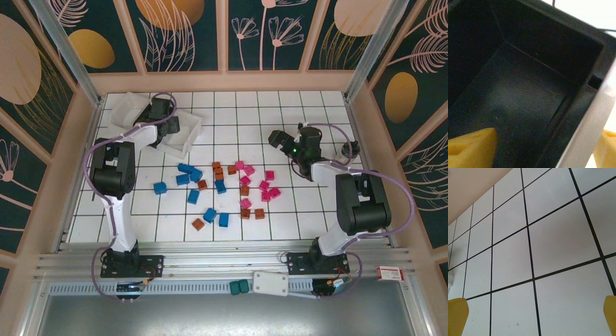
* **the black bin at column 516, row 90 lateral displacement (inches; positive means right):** -1.1
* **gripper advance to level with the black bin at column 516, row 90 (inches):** 2.5
